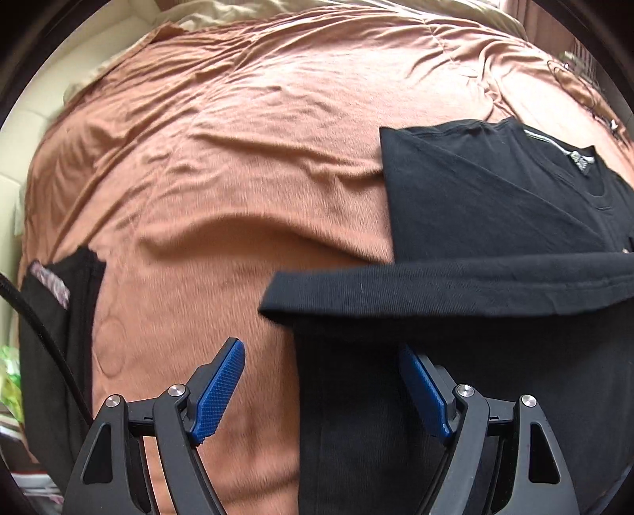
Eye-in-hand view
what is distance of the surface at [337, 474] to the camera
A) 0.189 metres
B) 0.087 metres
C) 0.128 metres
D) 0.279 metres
B)
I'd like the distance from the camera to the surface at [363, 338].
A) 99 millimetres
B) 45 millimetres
A)
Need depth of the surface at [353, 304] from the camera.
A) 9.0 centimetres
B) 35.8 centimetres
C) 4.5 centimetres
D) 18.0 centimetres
A)
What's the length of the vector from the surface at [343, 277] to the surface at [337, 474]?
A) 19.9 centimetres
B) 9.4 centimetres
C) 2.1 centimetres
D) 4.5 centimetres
B)
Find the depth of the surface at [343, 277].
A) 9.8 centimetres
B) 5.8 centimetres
A)
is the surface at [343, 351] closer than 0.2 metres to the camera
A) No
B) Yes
B)
